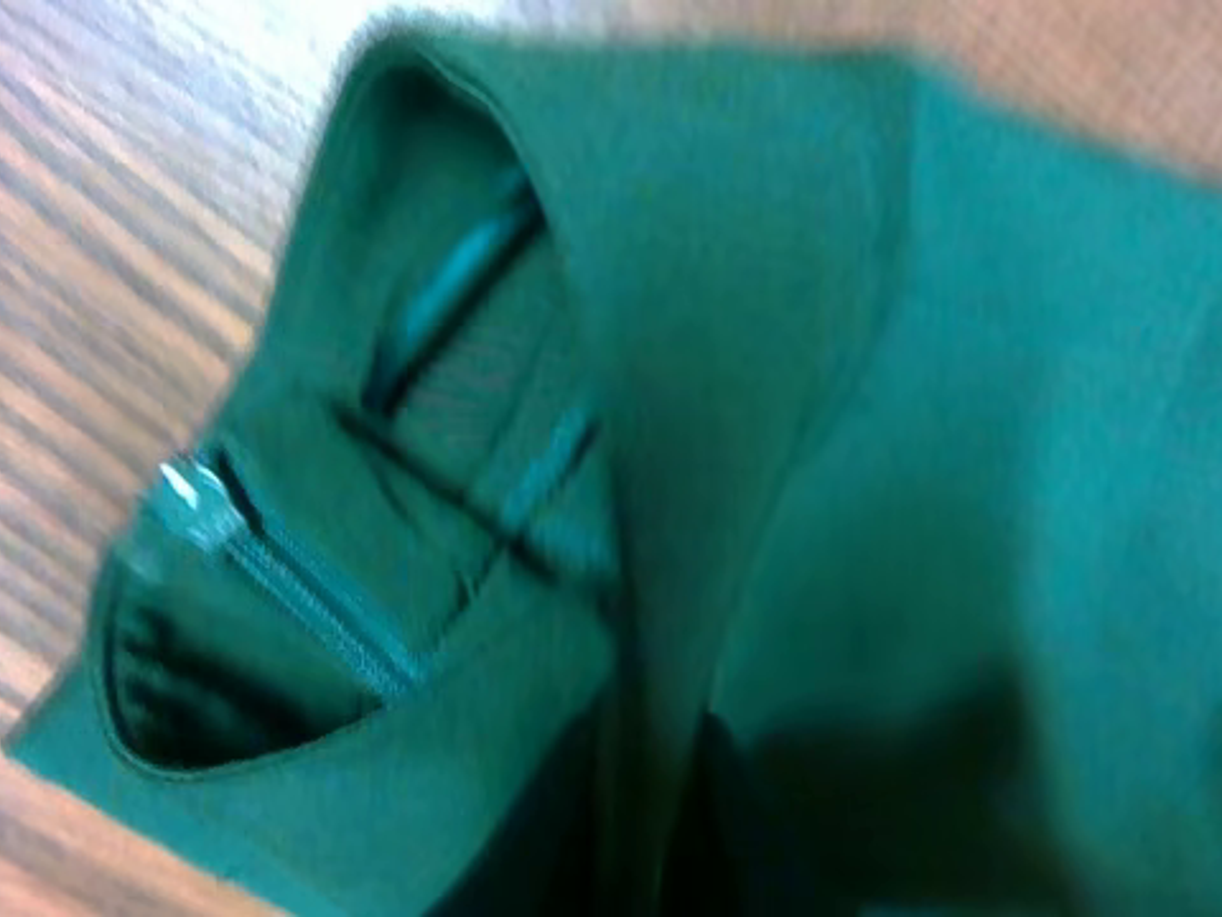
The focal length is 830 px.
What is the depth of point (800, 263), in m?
0.122
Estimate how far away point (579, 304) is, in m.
0.121
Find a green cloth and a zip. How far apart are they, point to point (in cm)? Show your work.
Green cloth: at (1017, 475), depth ≈ 13.6 cm
Zip: at (202, 510), depth ≈ 12.7 cm
Gap across the image ≈ 13.0 cm
Depth gap = 13.6 − 12.7 = 0.9 cm
Distance = √(gap across the image² + depth gap²) = √(13.0² + 0.9²) = 13.0 cm
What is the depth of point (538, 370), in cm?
12.4
